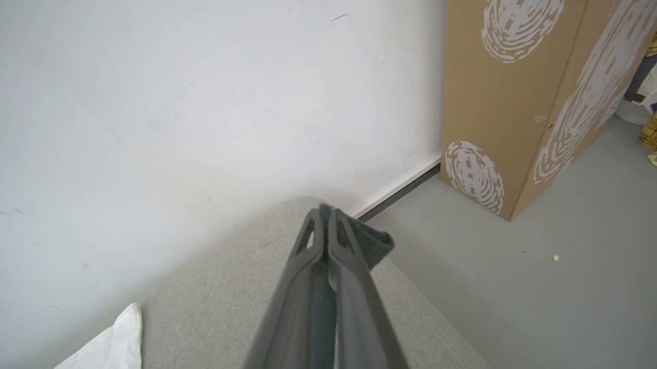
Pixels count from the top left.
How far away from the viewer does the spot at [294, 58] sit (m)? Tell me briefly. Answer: The spot at [294, 58] lies at roughly 0.452 m from the camera.
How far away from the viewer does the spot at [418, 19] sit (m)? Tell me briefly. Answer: The spot at [418, 19] lies at roughly 0.530 m from the camera.
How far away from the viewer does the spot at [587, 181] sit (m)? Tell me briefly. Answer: The spot at [587, 181] lies at roughly 0.683 m from the camera.
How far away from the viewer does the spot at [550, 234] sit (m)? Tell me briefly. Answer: The spot at [550, 234] lies at roughly 0.627 m from the camera.
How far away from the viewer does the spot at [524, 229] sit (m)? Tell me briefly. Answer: The spot at [524, 229] lies at roughly 0.659 m from the camera.
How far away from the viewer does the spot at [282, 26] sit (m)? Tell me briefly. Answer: The spot at [282, 26] lies at roughly 0.415 m from the camera.
